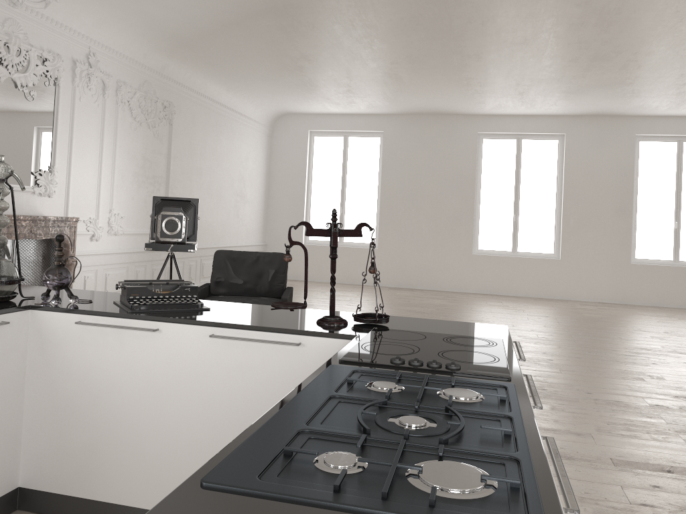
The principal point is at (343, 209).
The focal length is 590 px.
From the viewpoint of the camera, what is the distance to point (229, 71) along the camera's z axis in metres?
10.1

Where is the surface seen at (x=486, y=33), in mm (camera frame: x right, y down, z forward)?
(1819, -2229, 7498)

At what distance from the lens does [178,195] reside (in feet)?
31.8

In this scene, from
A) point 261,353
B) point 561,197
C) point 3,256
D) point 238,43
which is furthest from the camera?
point 561,197

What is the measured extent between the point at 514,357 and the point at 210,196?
938cm

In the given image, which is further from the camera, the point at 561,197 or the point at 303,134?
the point at 303,134

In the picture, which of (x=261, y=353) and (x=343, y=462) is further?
(x=261, y=353)

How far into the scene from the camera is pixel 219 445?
2.36 meters

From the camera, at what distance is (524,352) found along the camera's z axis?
654 centimetres

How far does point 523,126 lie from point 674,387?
26.3 feet

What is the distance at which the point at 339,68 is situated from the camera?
9.52 meters

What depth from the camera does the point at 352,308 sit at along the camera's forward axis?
30.5 feet

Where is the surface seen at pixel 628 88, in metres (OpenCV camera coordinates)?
(4.76, -2.02, 9.87)

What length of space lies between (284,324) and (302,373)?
21 centimetres

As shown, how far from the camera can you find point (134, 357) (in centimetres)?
246

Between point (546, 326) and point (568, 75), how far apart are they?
3903 millimetres

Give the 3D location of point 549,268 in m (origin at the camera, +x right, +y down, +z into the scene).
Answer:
(4.28, 1.21, 12.31)

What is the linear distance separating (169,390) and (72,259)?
4696 mm

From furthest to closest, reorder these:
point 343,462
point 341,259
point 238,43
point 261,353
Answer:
point 341,259, point 238,43, point 261,353, point 343,462

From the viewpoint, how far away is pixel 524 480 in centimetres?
98

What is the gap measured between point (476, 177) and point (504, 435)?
472 inches

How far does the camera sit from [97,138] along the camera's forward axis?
7.60 metres

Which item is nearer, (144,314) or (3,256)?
(144,314)
